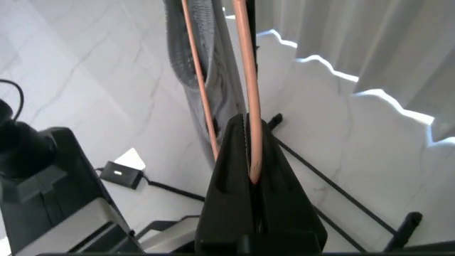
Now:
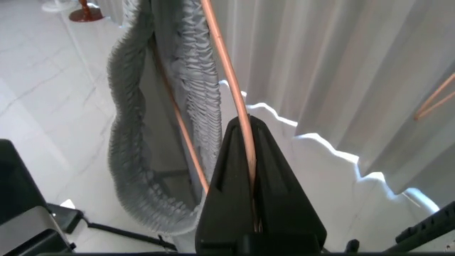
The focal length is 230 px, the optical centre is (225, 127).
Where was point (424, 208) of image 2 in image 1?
out of view
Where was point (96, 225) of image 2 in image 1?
[155, 183]
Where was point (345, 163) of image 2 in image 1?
[416, 124]
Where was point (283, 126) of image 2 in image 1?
[339, 81]
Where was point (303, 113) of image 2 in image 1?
[366, 68]
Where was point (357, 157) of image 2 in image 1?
[432, 118]
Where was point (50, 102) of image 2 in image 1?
[104, 65]
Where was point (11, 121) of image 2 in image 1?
[76, 87]
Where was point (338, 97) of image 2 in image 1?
[416, 46]
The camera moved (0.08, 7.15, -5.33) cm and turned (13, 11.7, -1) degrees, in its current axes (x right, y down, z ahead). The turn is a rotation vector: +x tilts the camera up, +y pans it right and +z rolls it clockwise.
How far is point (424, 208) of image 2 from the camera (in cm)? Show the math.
In image 1: out of view, so can't triangulate
Depth ≈ 113.6 cm
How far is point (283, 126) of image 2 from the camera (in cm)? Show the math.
In image 1: (339, 81)
Lens distortion: small
Corrected for the turn = (339, 81) rotated by (-13, -11.7, 1) degrees = (284, 137)
Parallax in y = 137 - 126 = 11 px
Pixels from centre = 137 - 127 = 10 px
Depth = (focal length · move down - pixels from centre · move ahead) / parallax = (230 · 7.15 - 10 · (-5.33)) / 11 = (1644.5 - (-53.3)) / 11 = 1697.8 / 11 = 154.3 cm
